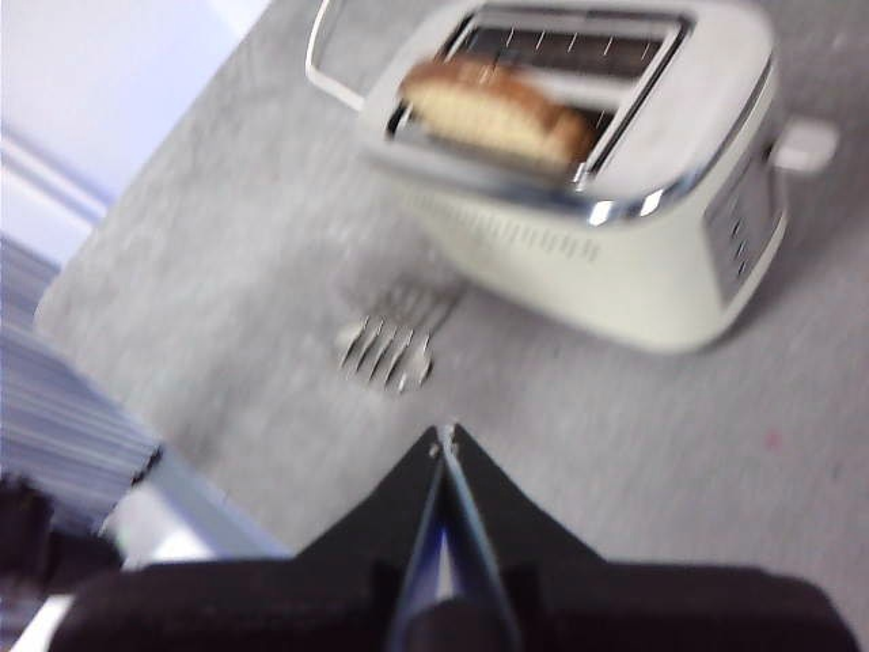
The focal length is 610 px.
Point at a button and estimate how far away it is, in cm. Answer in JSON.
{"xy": [801, 144], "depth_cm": 31.4}
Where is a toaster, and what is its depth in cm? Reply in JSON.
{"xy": [638, 260], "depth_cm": 31.9}
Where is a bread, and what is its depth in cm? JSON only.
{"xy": [496, 116], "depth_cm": 31.6}
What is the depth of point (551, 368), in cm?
47.0
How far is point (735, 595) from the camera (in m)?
0.055
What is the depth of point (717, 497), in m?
0.380
